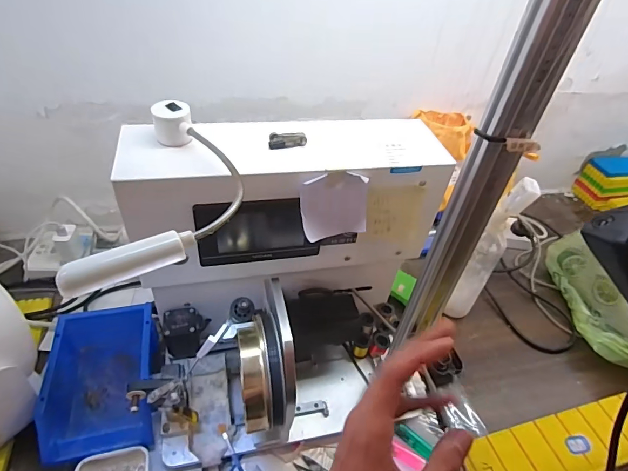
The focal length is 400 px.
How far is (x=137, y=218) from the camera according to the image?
38.5cm

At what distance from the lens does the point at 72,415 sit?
53.5cm

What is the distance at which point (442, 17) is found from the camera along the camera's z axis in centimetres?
68.6

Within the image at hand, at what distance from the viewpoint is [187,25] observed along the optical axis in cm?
60.3

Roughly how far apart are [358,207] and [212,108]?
0.382 metres

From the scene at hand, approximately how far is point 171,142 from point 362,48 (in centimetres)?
43.5

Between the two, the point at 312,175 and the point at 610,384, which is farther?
the point at 610,384

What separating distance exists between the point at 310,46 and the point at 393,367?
576 mm

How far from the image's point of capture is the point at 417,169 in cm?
43.1

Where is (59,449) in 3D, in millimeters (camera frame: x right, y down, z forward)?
(-302, 254, 473)

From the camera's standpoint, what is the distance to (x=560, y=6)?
0.259 m

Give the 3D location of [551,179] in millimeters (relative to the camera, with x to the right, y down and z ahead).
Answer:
(609, -144, 1024)

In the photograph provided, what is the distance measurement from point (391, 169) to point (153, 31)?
0.439m

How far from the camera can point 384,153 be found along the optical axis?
43.6cm

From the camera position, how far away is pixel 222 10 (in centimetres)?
60.4

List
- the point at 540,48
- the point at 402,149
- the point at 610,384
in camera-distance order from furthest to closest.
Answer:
the point at 610,384 → the point at 402,149 → the point at 540,48

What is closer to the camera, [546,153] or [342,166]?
[342,166]

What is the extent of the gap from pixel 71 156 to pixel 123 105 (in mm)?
131

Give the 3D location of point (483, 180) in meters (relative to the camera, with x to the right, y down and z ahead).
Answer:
(0.147, -0.048, 0.347)

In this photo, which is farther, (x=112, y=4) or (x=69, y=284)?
(x=112, y=4)

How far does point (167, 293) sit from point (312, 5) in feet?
1.616

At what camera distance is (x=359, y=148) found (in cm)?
44.1

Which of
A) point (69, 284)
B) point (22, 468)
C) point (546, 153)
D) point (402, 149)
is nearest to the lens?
point (69, 284)
